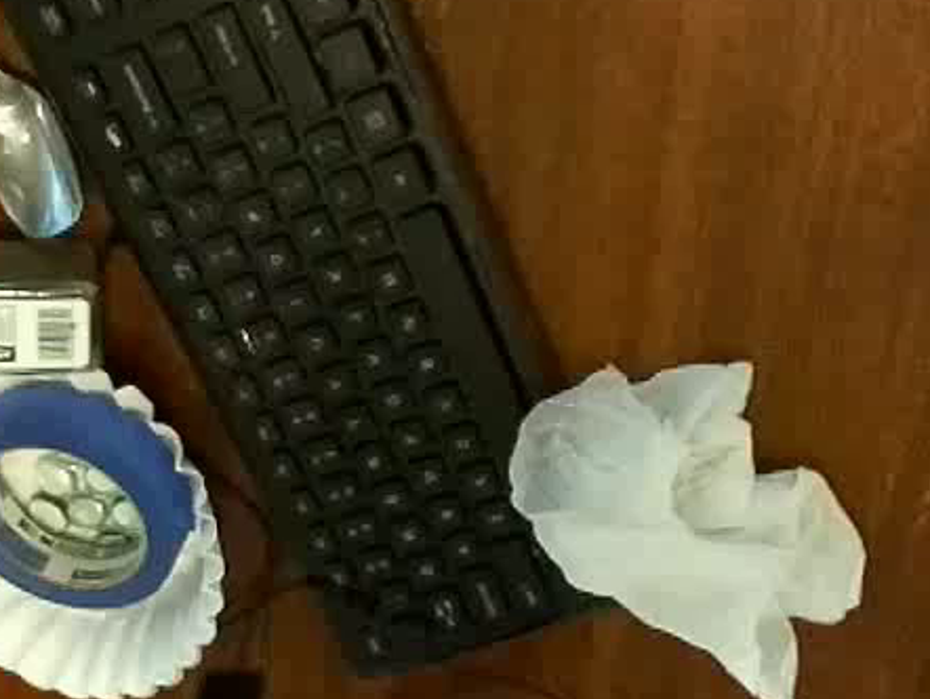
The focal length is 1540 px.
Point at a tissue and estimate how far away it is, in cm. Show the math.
Position in the image: (716, 544)
Endpoints: (543, 403), (859, 597)
Size in the image = sqrt((859 - 543)^2 + (597 - 403)^2) = 371 px
Actual size: about 15.4 cm
Depth = focal length * actual size / size in the image = 1540 * 15.4 / 371 = 63.9 cm
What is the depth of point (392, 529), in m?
0.664
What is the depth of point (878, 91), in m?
0.545
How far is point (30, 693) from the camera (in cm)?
79.2
